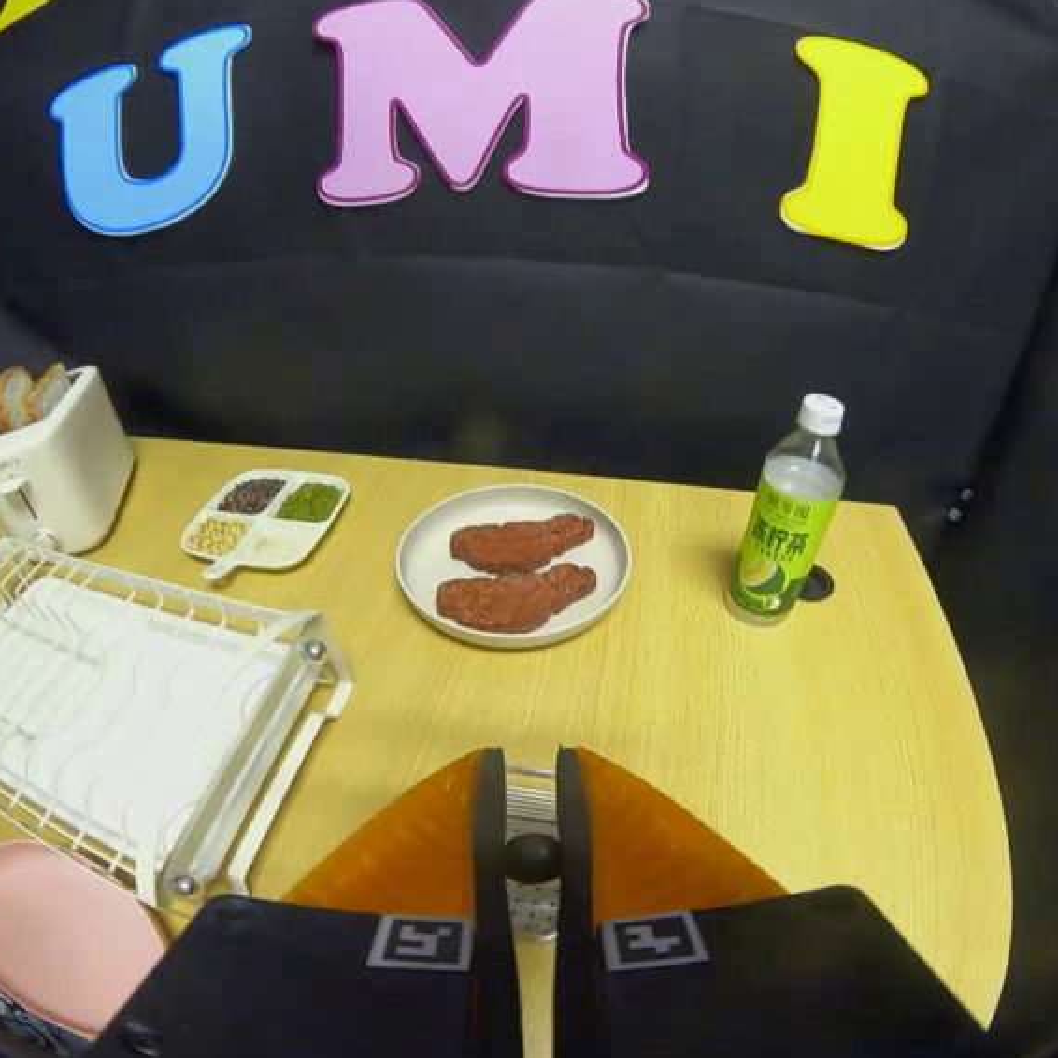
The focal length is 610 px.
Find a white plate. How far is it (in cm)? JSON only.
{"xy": [500, 501], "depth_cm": 58.3}
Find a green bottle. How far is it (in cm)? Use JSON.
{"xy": [799, 488], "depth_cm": 38.9}
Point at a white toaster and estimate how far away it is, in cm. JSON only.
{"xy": [51, 470], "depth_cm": 46.4}
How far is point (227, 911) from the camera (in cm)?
6.1
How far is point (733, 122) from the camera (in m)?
0.472
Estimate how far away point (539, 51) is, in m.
0.437
